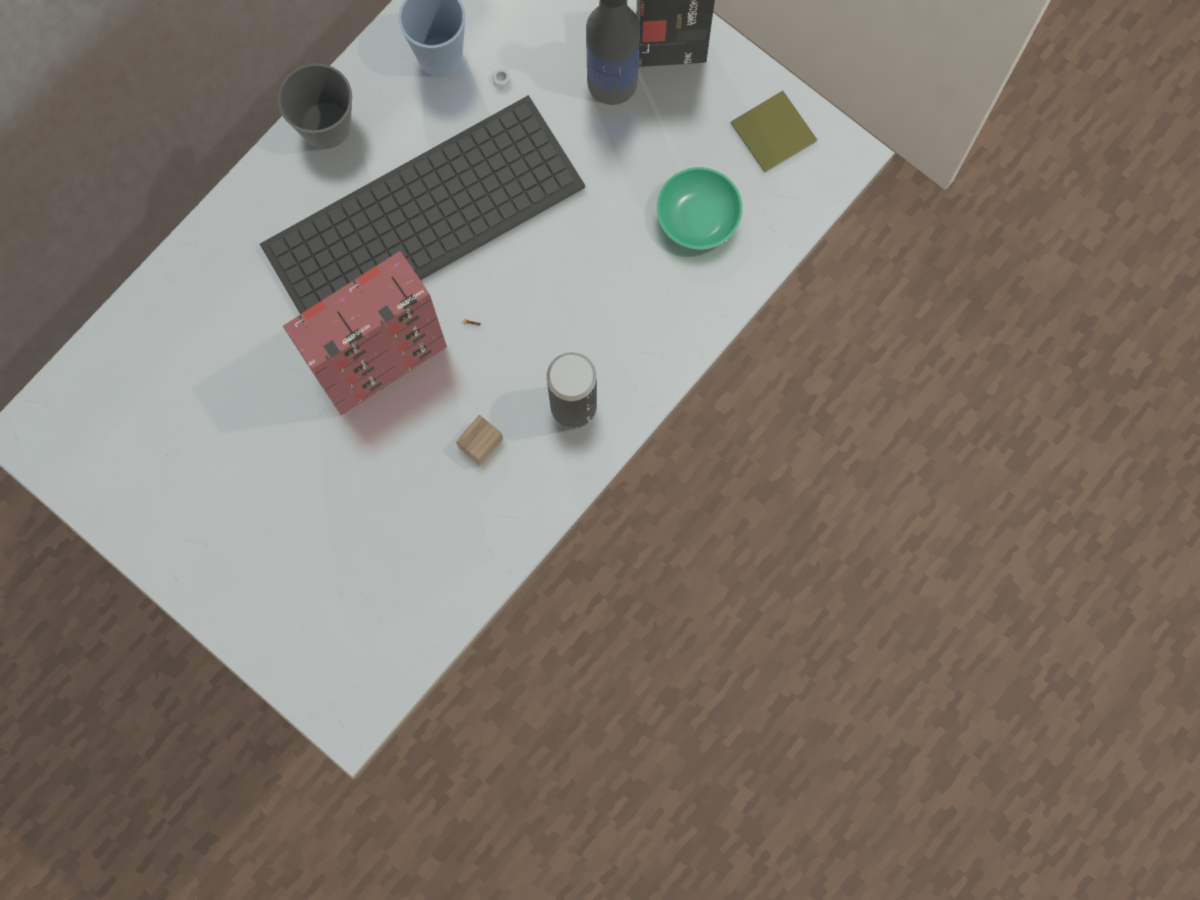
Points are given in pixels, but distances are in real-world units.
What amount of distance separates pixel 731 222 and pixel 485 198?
0.284 meters

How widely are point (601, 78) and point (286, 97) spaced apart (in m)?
0.359

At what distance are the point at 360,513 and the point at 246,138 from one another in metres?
0.753

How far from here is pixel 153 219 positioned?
2341 mm

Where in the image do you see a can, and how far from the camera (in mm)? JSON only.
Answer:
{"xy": [572, 389], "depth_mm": 1793}

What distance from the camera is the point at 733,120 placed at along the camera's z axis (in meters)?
1.994

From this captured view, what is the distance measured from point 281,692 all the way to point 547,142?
0.695 meters

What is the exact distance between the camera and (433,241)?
1.954 metres

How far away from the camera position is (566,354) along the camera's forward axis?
180.3cm

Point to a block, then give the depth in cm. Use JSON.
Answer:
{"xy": [479, 440], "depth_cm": 188.4}

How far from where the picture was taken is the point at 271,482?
75.18 inches

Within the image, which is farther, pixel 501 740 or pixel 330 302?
pixel 501 740

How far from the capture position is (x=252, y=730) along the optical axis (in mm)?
2561

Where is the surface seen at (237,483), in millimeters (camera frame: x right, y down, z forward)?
(-406, 37, 1909)

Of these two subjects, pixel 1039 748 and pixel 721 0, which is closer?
pixel 1039 748

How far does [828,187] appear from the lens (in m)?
1.983

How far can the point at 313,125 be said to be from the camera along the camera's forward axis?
199.7 cm

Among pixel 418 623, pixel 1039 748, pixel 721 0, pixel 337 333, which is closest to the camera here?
pixel 337 333

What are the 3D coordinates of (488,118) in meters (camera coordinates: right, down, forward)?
(-0.130, -0.386, 1.988)
